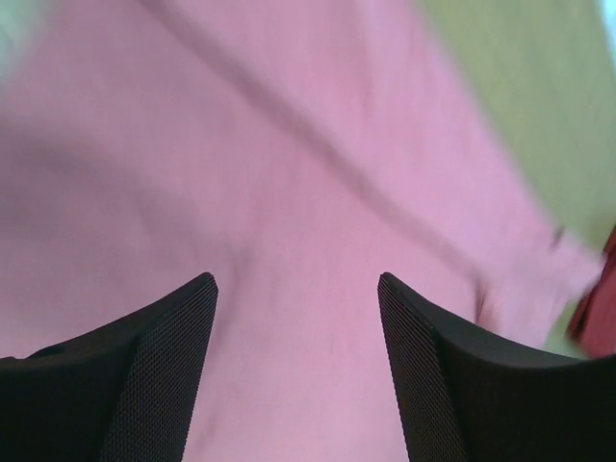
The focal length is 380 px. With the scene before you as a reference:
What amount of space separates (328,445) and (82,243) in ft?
0.91

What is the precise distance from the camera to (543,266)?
50.9 cm

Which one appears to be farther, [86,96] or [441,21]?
[441,21]

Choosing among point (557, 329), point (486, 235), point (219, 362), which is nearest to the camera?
point (219, 362)

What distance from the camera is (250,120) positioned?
22.7cm

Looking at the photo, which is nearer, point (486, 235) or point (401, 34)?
point (401, 34)

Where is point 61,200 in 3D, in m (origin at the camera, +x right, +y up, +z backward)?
(-0.122, 0.018, -0.182)

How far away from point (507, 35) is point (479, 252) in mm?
217

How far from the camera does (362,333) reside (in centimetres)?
33.4

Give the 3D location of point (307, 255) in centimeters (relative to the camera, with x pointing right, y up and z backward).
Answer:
(-0.2, -1.4, -27.7)

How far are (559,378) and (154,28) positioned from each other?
8.54 inches

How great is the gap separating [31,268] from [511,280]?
0.48 meters

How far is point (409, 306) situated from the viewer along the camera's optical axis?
0.10 m

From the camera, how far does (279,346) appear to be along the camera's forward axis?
28.3 cm

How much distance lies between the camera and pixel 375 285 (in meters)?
0.33

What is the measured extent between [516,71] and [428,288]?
235mm

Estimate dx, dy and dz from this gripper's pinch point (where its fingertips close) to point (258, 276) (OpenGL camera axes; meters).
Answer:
(-0.030, -0.011, -0.108)

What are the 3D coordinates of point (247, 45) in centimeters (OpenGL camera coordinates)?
(-3.6, 11.0, -21.5)

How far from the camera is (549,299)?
54.8 cm

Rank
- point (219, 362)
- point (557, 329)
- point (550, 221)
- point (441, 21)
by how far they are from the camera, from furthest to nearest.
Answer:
point (557, 329) → point (550, 221) → point (441, 21) → point (219, 362)

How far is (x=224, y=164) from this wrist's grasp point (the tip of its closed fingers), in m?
0.11

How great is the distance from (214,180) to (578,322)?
0.65m

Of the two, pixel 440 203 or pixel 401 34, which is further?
pixel 440 203

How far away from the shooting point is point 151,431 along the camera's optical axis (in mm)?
89

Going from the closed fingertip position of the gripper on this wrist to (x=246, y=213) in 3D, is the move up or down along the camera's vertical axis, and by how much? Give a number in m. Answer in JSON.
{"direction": "up", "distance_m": 0.031}

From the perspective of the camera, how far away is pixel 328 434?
0.34m

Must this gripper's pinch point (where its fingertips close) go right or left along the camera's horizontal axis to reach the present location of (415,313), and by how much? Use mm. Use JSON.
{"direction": "right", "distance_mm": 34}
